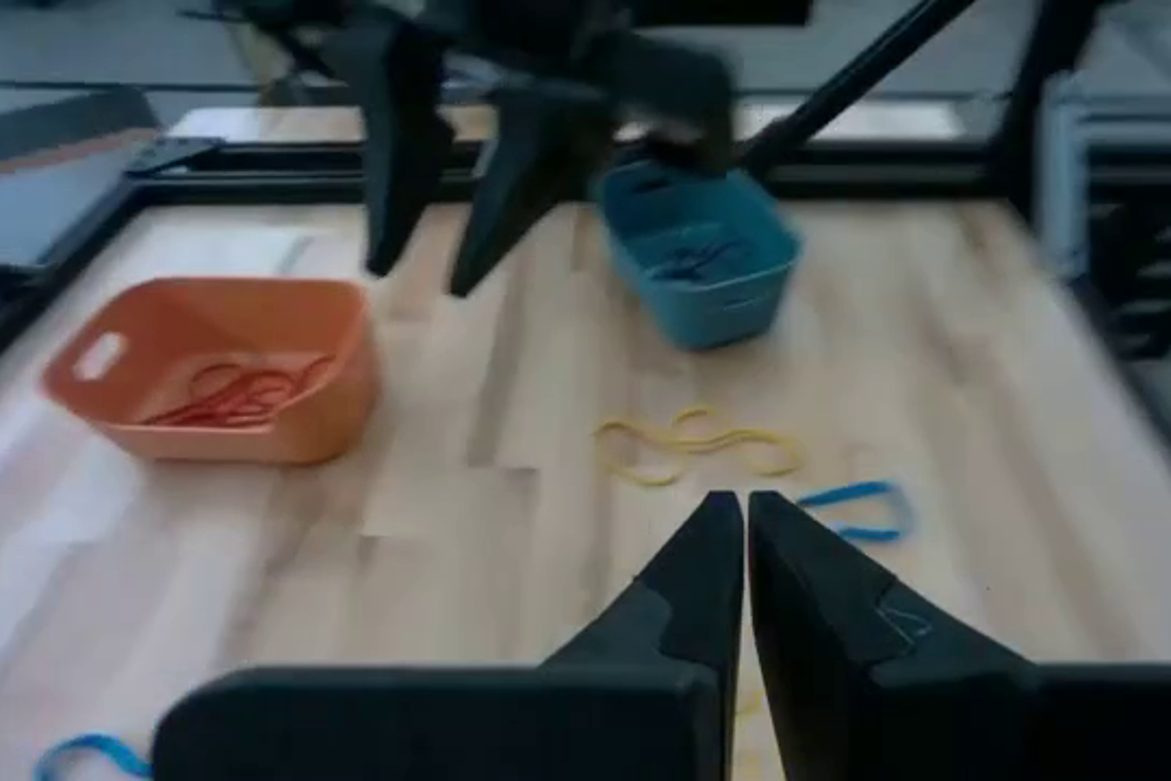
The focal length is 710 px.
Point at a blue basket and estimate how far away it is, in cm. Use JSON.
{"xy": [705, 248], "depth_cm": 53.4}
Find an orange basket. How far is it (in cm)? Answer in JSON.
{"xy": [189, 328], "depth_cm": 43.3}
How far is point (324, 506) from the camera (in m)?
0.38
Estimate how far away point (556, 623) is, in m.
0.33
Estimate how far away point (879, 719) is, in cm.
5.3
